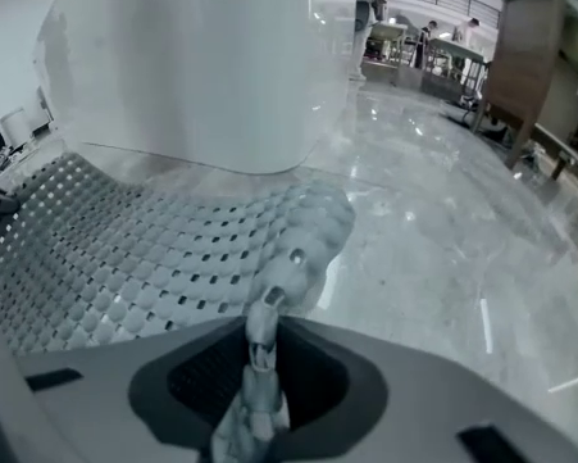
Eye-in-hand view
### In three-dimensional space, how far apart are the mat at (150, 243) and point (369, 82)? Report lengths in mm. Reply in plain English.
The segment joining the mat at (150, 243) and point (369, 82) has a length of 2620 mm.

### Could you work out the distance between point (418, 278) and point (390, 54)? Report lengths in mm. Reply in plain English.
The distance of point (418, 278) from point (390, 54) is about 3402 mm.

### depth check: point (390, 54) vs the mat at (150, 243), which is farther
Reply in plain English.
Of point (390, 54) and the mat at (150, 243), the one with the larger depth is point (390, 54).

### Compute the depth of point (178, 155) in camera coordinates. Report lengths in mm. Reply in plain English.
In this image, the depth of point (178, 155) is roughly 359 mm.

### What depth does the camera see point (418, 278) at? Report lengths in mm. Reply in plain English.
In this image, the depth of point (418, 278) is roughly 216 mm.

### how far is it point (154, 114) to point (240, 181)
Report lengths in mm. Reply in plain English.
Point (240, 181) lies at a distance from point (154, 114) of about 247 mm.

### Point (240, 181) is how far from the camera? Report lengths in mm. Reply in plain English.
Measured from the camera, point (240, 181) is 321 mm away.

